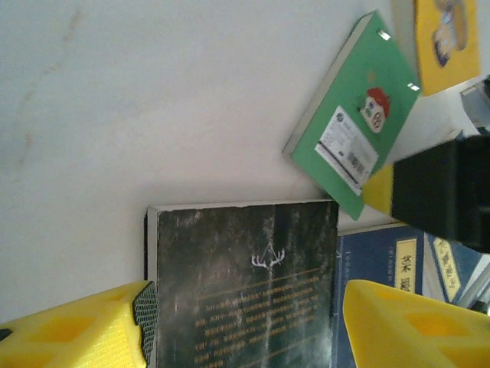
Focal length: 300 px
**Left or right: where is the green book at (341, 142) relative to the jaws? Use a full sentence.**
The green book at (341, 142) lies to the gripper's right.

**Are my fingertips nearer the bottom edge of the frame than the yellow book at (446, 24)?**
Yes.

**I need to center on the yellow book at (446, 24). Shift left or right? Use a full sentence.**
From the hand's current position, the yellow book at (446, 24) is to the right.

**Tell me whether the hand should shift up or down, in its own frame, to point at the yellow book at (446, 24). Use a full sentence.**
In the gripper's own frame, the vertical direction toward the yellow book at (446, 24) is up.

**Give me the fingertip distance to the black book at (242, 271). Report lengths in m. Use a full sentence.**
The black book at (242, 271) lies roughly 0.097 m from the fingertips.

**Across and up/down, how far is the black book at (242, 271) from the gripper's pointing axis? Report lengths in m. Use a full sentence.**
The alignment correction needed for the black book at (242, 271) in gripper coordinates is 0.005 m left and 0.062 m down.

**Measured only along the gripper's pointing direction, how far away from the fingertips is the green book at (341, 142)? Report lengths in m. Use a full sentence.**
The remaining forward travel before the fingers are even with the green book at (341, 142) is 0.153 m.

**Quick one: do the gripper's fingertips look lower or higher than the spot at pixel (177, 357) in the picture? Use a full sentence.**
The gripper's fingertips are higher in the picture.

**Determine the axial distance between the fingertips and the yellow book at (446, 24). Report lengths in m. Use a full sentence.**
The fingertips would come level with the yellow book at (446, 24) after a forward move of 0.279 m.

